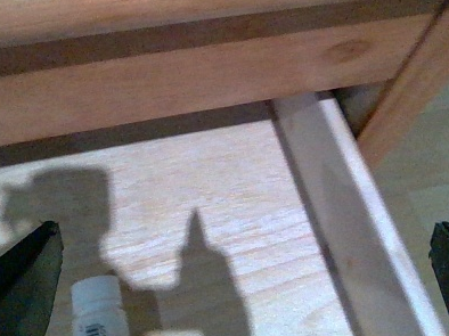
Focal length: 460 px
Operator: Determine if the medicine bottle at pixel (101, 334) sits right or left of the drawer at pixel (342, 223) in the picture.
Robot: Left
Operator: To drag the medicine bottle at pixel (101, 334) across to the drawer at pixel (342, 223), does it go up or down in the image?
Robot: Up
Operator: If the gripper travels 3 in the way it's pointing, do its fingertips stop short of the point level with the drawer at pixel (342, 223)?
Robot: Yep
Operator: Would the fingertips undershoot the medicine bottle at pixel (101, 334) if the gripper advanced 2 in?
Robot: Yep
